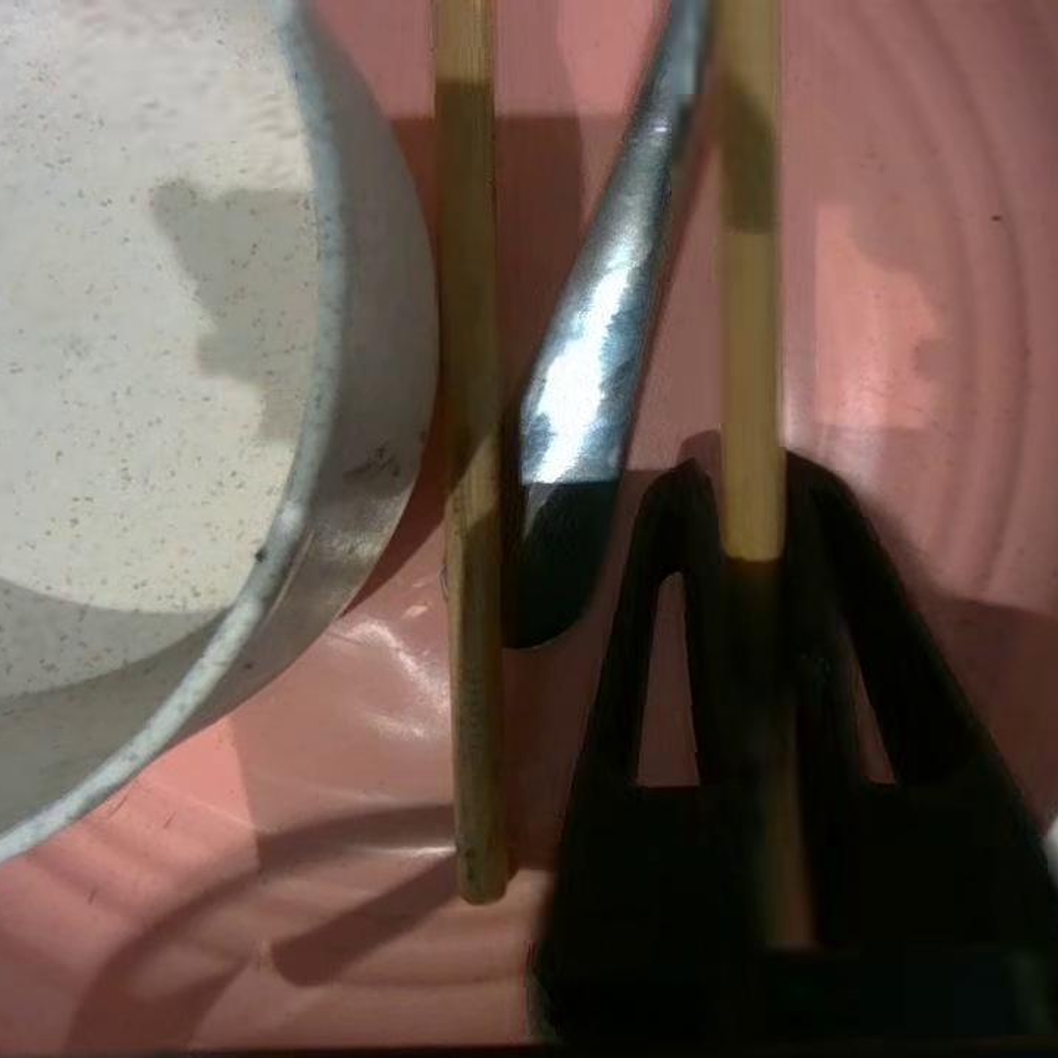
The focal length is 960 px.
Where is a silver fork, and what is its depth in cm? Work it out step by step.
Position in the image: (598, 337)
Edges: (554, 311), (652, 333)
Span in the image = sqrt((652 - 554)^2 + (333 - 311)^2) = 100 px
Actual span: about 1.4 cm
Depth = focal length * actual span / span in the image = 960 * 1.4 / 100 = 13.4 cm
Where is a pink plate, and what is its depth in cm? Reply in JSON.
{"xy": [1024, 369], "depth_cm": 12.6}
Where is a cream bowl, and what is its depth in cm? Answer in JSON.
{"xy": [25, 369], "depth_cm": 13.9}
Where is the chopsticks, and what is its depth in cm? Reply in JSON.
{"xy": [744, 294], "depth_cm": 11.4}
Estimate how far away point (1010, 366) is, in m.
0.127
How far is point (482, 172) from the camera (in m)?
0.121
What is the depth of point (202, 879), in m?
0.144
